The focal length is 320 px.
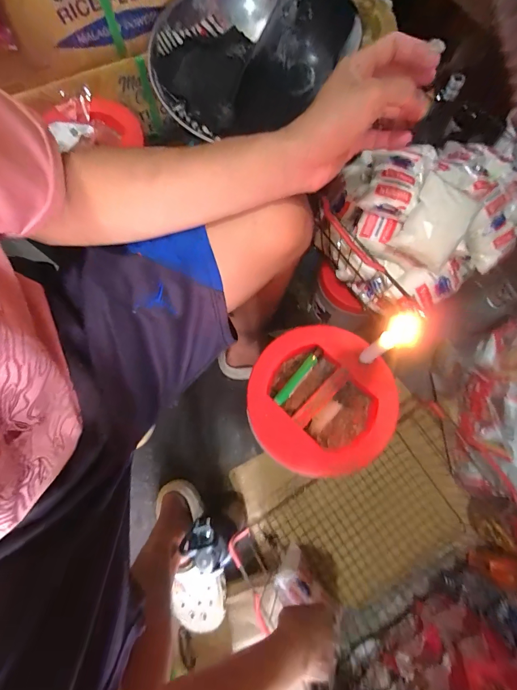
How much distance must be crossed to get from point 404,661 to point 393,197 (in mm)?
775

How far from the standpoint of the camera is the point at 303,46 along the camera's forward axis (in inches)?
16.77

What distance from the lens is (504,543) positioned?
63.5 cm

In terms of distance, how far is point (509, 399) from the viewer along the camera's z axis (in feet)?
1.970

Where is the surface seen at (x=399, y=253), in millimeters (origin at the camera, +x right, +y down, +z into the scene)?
(213, -138, 484)

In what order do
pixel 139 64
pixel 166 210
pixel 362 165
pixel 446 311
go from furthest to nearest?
pixel 446 311
pixel 362 165
pixel 139 64
pixel 166 210

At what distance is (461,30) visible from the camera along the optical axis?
2.281ft

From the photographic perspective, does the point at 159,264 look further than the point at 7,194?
Yes

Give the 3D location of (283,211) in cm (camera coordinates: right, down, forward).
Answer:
(2.6, -13.9, 33.5)

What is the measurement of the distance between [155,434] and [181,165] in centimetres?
66.5

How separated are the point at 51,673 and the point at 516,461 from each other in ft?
2.436

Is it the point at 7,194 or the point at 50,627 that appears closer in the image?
the point at 7,194

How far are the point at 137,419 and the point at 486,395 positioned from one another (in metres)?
0.638

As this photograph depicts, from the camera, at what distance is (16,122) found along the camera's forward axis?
9.57 inches

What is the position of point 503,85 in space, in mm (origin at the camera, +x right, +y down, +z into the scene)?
(548, -581, 717)

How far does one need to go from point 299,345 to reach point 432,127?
2.952 ft

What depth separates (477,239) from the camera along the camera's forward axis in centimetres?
50.6

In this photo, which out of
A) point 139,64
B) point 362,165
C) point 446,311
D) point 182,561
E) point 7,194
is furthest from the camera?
point 446,311

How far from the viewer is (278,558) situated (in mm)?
702

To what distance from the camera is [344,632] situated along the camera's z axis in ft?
2.181

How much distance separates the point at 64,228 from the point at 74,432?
8.75 inches

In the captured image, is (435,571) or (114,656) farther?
(435,571)

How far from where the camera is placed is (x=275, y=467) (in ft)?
2.520
